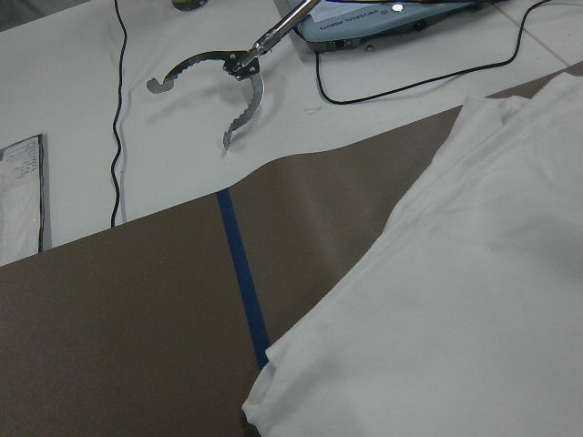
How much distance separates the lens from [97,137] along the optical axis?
0.567 metres

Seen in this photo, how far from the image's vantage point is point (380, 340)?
235 mm

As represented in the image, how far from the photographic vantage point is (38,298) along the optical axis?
0.304m

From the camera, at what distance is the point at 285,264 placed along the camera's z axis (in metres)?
0.282

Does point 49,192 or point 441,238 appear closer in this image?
point 441,238

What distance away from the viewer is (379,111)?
499 millimetres

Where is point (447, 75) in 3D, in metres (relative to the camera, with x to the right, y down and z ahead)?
(0.188, -0.176, 0.511)

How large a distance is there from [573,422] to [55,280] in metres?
0.331

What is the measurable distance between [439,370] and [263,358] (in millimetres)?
98

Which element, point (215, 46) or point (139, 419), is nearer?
point (139, 419)

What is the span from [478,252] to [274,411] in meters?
0.150

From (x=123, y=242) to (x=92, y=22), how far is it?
0.627m

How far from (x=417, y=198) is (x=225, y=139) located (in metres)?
0.283

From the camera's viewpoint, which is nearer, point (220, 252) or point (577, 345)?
point (577, 345)

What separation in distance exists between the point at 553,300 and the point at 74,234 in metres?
0.459

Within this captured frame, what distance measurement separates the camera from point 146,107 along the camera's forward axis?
58.6 centimetres

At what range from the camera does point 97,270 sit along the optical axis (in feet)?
1.010

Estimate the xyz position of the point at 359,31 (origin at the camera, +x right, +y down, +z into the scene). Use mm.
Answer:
(87, -247, 550)

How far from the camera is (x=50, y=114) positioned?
2.032ft

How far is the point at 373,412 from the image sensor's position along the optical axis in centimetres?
21.6

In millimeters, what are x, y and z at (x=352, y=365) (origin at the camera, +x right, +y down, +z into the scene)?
(33, 78, 229)

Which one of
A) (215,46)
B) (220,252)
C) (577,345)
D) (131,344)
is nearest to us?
(577,345)

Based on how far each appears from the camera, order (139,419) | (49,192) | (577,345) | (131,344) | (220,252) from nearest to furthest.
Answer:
(577,345)
(139,419)
(131,344)
(220,252)
(49,192)
